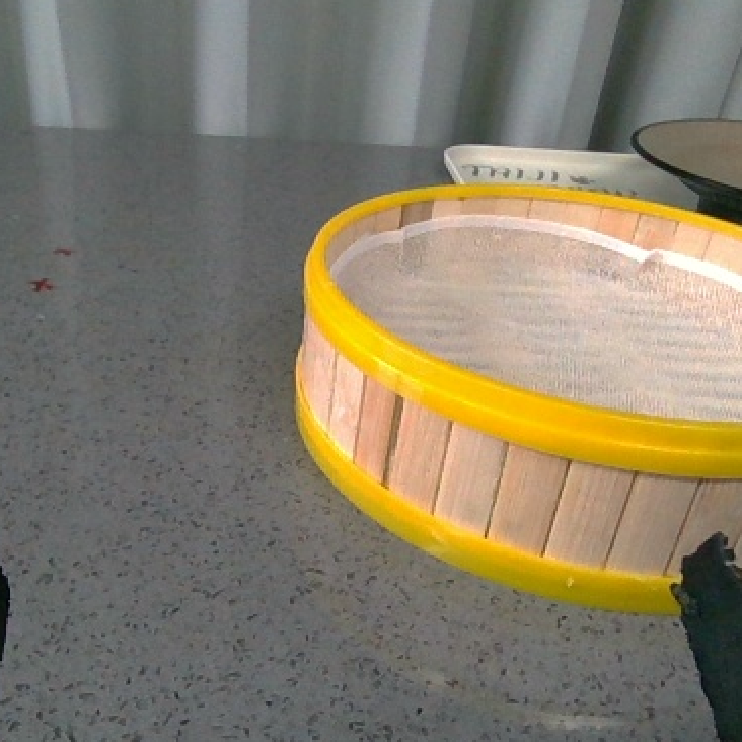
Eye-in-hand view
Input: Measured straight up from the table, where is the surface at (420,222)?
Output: About 0.05 meters.
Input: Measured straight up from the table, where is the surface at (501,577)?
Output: About 0.00 meters.
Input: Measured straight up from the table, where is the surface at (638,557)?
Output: About 0.02 meters.
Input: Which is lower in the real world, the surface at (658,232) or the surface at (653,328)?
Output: The surface at (653,328).
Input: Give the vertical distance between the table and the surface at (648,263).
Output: About 0.04 meters.
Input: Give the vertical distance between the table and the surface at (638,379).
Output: About 0.03 meters.
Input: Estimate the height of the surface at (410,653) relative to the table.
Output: About 0.00 meters.
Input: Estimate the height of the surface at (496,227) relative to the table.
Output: About 0.05 meters.
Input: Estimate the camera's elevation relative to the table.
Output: About 0.18 meters.
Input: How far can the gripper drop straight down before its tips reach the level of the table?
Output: About 0.11 meters.
